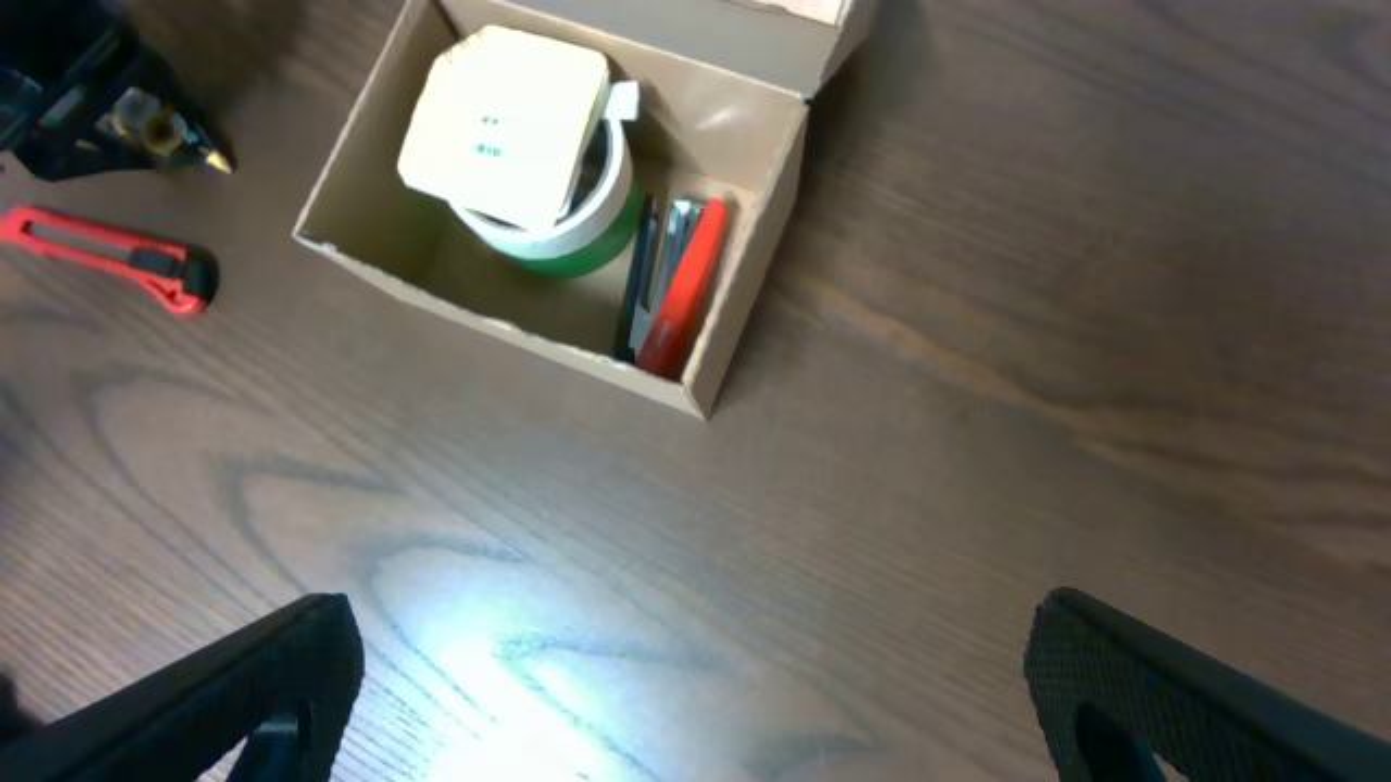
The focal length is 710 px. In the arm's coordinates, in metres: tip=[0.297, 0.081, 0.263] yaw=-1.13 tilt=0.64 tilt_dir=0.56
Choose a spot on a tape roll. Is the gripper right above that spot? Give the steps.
Tape roll: pixel (570, 224)
Spot straight below the gripper: (737, 566)
Error right in the picture ≈ -0.073 m
Error up in the picture ≈ 0.153 m
Picture right, in the arm's axes = (cos(yaw), sin(yaw)) = (cos(-1.13), sin(-1.13)) = (0.427, -0.904)
Picture up, in the arm's axes = (-sin(yaw), cos(yaw)) = (0.904, 0.427)
Move = error right × picture right + error up × picture up = -0.073 × (0.427, -0.904) + 0.153 × (0.904, 0.427) = (0.107, 0.131) m
Target = tip + move = (0.297, 0.081) + (0.107, 0.131) = (0.404, 0.212) m
Distance to move = √(0.107² + 0.131²) = 0.169 m
Lined up (within 0.02 m)? 0.169 ≥ 0.02, so no
